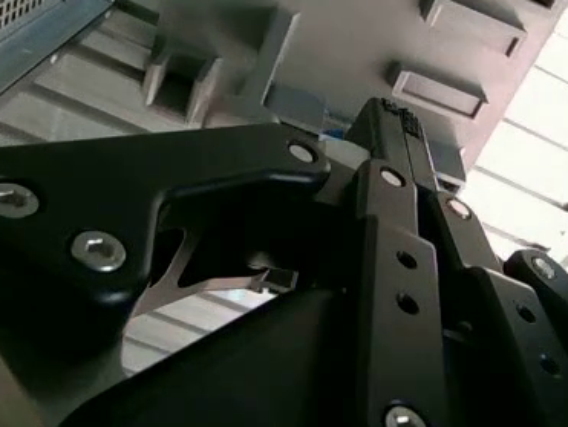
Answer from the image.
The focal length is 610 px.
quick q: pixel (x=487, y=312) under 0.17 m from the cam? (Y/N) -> Y
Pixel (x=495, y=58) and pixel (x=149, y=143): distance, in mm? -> Somewhere around 296 mm.
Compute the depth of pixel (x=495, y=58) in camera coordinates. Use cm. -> Somewhere near 34.4 cm.
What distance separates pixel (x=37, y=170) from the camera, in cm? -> 8.6 cm, roughly.
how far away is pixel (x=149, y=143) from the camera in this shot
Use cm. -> The camera is 10.0 cm from pixel (x=149, y=143).
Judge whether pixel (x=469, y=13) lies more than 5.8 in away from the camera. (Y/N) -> Y
